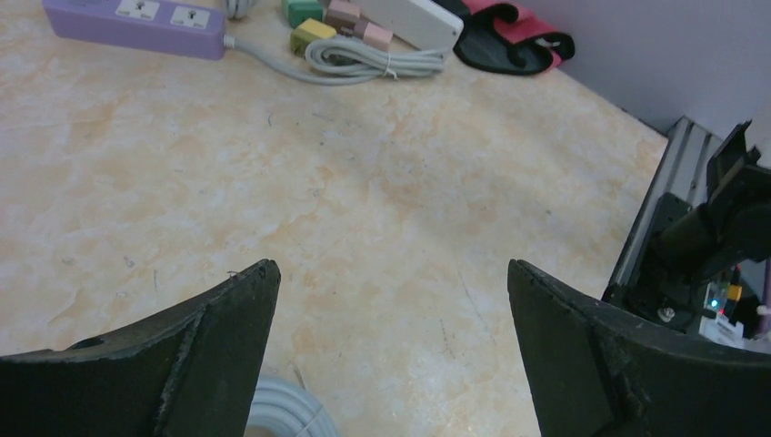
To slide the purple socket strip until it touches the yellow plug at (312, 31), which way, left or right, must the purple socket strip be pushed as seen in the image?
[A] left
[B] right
[B] right
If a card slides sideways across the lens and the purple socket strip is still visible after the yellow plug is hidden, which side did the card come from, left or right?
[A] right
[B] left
[A] right
